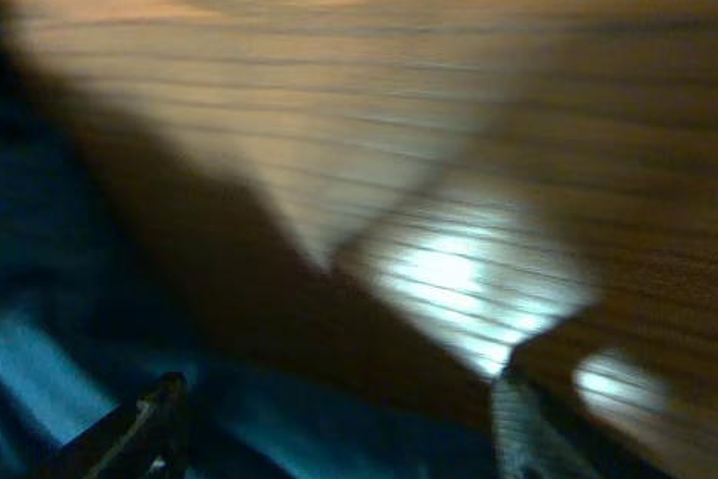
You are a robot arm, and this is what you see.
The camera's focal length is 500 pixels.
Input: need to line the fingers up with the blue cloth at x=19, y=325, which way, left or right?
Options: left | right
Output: left
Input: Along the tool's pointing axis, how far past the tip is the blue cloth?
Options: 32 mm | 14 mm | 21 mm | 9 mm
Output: 32 mm
